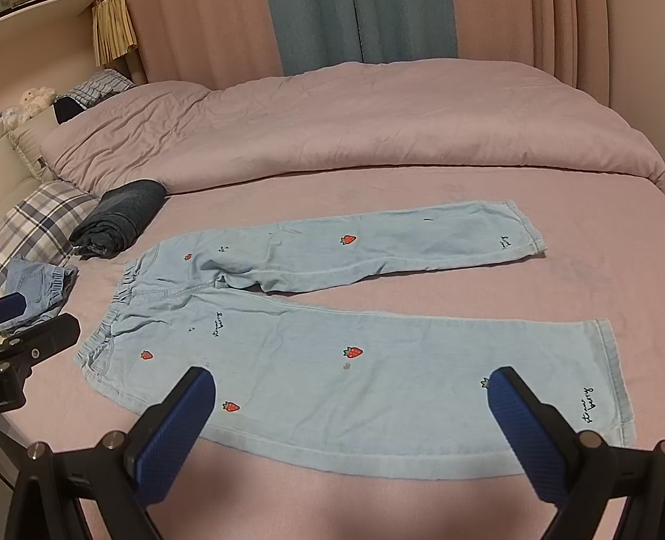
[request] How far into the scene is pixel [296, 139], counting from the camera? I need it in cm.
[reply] about 63.9 cm
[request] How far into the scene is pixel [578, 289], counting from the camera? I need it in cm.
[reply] about 31.7 cm
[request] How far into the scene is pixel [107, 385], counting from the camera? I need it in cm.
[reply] about 35.2 cm
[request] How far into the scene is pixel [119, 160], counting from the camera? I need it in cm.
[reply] about 85.2 cm
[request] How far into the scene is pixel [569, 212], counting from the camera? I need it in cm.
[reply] about 41.8 cm
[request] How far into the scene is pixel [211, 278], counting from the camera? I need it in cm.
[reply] about 43.9 cm
